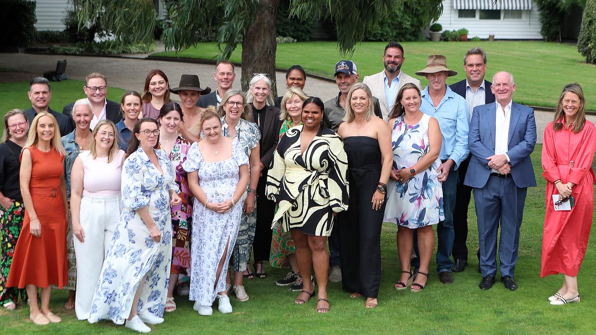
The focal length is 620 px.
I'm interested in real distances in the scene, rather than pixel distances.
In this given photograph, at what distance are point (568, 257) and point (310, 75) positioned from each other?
1737 centimetres

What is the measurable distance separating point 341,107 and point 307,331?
8.19 ft

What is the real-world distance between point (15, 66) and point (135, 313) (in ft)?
64.7

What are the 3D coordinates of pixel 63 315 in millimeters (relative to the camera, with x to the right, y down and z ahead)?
(-2137, 1345, 5652)

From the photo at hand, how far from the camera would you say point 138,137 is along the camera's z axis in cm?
535

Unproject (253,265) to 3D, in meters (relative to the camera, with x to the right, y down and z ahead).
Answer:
(-0.52, 1.16, 7.33)

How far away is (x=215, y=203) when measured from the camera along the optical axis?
5758 mm

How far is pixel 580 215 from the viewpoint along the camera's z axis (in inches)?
230

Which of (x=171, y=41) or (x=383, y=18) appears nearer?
(x=171, y=41)

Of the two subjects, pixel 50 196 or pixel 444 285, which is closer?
pixel 50 196

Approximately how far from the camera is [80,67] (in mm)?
22859

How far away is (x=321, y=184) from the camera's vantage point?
581cm

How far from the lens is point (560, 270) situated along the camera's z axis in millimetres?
5934

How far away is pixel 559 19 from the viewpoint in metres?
39.2

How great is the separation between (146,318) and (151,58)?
2184cm

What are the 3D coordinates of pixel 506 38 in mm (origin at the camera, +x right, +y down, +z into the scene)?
(13613, -8411, 40594)

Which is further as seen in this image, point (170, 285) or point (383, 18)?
point (383, 18)

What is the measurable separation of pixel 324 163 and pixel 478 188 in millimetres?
1767

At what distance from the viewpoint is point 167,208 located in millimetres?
5465

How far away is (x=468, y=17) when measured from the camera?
40344 millimetres

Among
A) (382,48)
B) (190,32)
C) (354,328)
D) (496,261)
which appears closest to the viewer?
(354,328)

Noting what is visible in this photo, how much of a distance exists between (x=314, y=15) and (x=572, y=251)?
3.77m

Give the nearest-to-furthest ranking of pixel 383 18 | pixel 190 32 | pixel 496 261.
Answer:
pixel 496 261 → pixel 190 32 → pixel 383 18
